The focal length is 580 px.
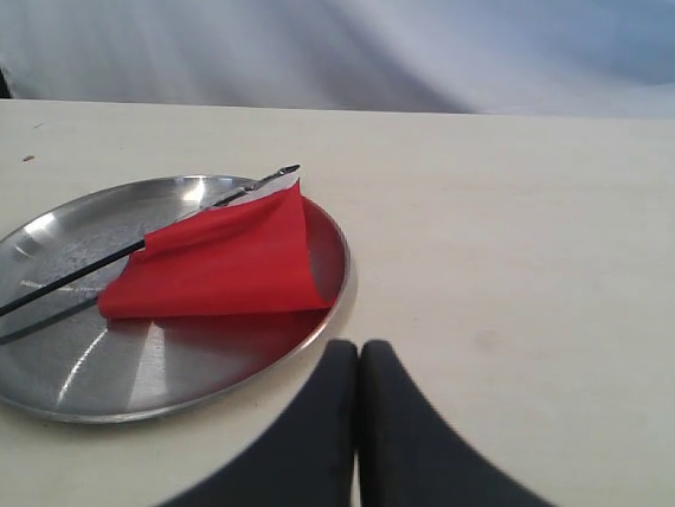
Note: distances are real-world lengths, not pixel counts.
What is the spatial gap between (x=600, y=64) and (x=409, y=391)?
0.978 meters

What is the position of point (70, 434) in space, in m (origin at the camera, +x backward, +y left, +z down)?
(-0.319, 0.142, 0.096)

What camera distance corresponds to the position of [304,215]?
0.467 m

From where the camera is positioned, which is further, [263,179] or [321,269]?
[263,179]

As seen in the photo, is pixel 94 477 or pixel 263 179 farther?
pixel 263 179

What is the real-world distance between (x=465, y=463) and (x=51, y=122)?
27.50 inches

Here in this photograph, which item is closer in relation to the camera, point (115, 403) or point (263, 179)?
point (115, 403)

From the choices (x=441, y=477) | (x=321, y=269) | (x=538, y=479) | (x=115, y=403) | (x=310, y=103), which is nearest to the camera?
(x=441, y=477)

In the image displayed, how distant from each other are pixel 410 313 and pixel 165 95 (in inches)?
35.79

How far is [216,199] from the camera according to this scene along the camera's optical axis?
0.481m

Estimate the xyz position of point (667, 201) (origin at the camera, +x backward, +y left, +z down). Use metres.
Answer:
(-0.490, -0.277, -0.043)

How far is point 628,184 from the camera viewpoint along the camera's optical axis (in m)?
0.516

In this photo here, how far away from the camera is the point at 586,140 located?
1.936 feet

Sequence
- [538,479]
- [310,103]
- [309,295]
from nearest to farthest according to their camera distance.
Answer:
[538,479] → [309,295] → [310,103]

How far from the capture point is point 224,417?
324 mm

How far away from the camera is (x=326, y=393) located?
93 mm

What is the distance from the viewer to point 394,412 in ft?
0.286

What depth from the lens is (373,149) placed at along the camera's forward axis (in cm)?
58.5

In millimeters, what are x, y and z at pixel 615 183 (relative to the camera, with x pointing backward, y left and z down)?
(-518, -247, -63)

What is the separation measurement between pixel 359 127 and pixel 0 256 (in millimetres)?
364

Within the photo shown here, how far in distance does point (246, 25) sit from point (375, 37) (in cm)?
23.3

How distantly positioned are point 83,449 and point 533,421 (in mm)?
237

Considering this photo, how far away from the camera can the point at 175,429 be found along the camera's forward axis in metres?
0.319
